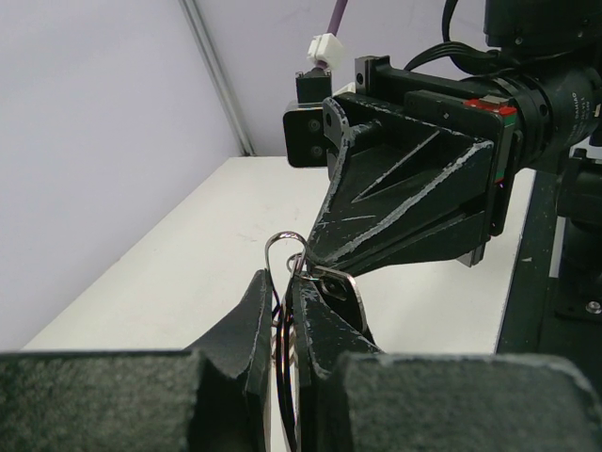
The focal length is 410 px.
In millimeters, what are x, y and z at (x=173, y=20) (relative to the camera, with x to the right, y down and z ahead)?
(-258, -415, 818)

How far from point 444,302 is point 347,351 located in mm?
465

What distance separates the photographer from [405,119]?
0.186 meters

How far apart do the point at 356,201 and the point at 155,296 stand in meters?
0.594

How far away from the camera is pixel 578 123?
8.58 inches

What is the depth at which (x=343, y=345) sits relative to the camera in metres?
0.082

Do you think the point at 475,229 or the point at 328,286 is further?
the point at 475,229

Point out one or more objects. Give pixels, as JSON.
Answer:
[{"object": "keyring", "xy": [285, 324]}]

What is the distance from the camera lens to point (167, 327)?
60.9 cm

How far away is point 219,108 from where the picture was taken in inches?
37.66

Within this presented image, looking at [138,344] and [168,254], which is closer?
[138,344]

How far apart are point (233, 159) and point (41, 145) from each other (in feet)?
1.481

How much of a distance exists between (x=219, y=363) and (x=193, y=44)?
92.2 cm

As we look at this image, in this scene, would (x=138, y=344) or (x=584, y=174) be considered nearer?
(x=584, y=174)

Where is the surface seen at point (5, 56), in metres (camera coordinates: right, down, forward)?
(-0.436, -0.250, 0.587)

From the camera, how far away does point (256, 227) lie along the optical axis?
29.58 inches

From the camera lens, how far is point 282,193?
819 mm

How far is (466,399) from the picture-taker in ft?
0.103
